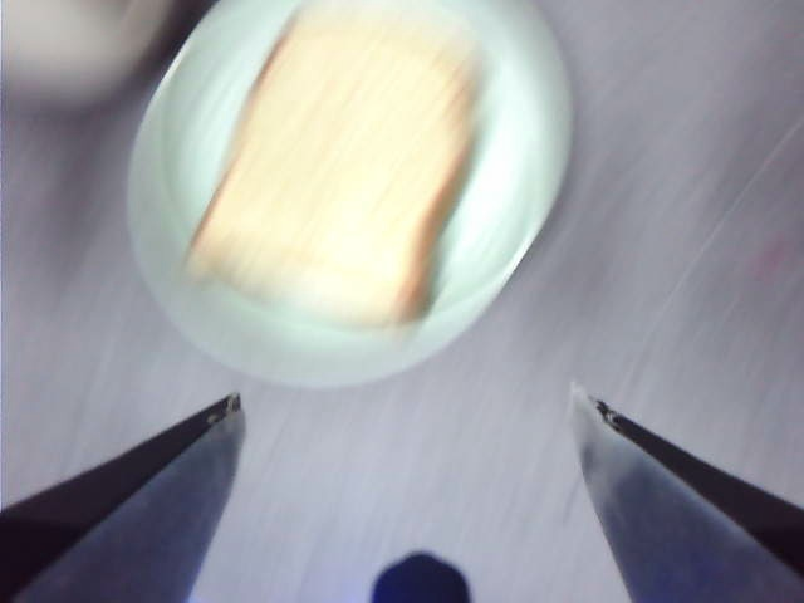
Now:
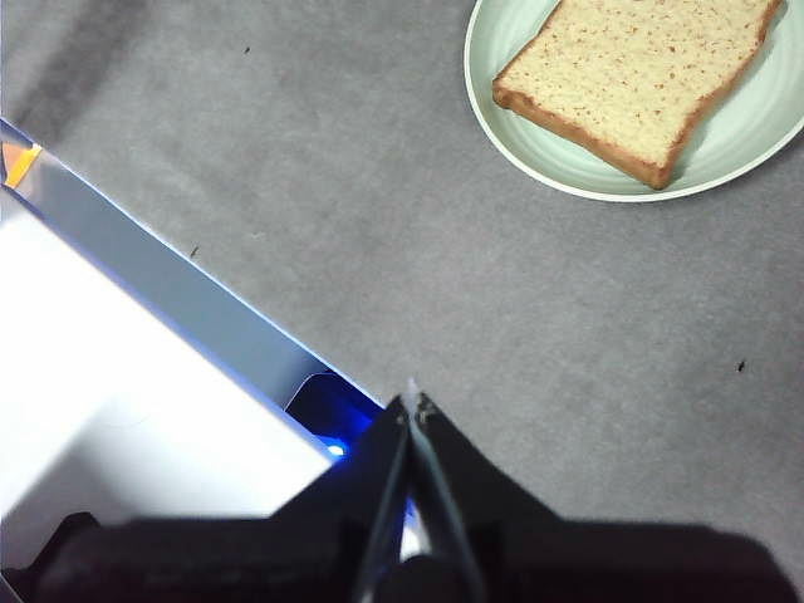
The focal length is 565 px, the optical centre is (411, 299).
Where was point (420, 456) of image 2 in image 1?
on the gripper
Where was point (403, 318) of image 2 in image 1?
hidden
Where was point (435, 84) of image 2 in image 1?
[143, 253]
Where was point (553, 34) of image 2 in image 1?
[241, 173]
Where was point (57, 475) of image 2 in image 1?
out of view
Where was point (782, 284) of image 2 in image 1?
hidden
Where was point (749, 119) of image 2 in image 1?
[493, 211]
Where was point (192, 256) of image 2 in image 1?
out of view
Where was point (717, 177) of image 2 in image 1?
[468, 309]
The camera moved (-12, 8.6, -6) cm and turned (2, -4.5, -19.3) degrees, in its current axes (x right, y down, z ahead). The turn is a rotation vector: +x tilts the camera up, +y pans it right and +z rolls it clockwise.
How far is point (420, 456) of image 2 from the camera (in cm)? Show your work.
Same point in image 1: it moves with the camera, so can't triangulate
Estimated depth ≈ 10.8 cm
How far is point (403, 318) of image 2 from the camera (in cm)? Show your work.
Same point in image 1: hidden, so can't triangulate
Estimated depth ≈ 34.9 cm
